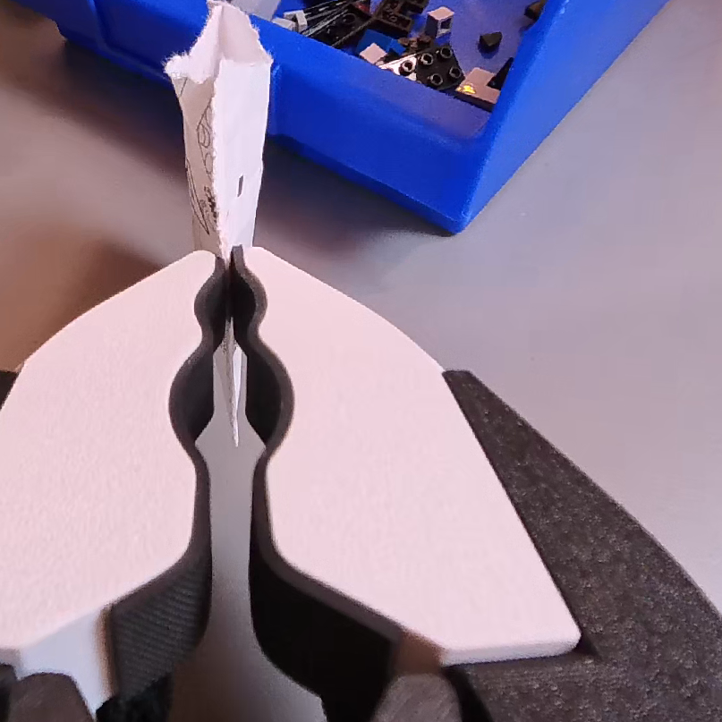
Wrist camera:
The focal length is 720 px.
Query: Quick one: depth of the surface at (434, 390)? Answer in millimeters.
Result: Approx. 97 millimeters.
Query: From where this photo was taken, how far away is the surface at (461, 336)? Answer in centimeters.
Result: Approx. 21 centimeters.
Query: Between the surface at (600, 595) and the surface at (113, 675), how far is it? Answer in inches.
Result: Approx. 2 inches.
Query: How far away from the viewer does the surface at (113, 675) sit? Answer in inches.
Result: Approx. 3 inches.
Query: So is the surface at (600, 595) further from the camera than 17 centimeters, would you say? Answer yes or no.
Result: No.
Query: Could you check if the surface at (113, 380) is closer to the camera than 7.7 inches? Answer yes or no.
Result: Yes.
